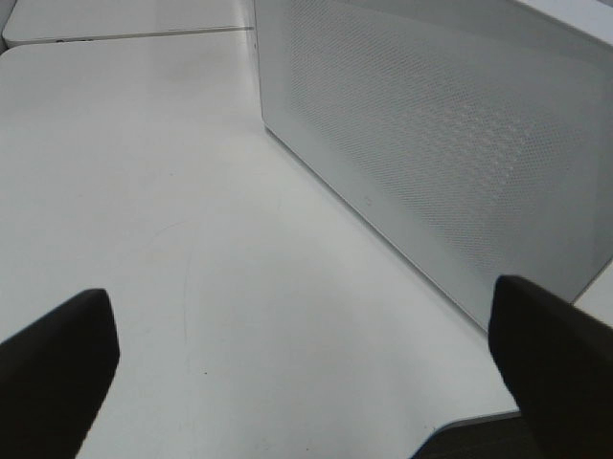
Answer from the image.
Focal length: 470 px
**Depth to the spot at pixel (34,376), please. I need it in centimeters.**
Roughly 8.8cm.

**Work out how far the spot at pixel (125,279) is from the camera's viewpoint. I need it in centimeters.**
About 42.3cm.

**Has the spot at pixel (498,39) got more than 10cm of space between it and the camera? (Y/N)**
Y

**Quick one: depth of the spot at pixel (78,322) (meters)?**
I'd estimate 0.102m.

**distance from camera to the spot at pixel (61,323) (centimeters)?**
9.8cm.

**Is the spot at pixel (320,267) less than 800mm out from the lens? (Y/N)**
Y

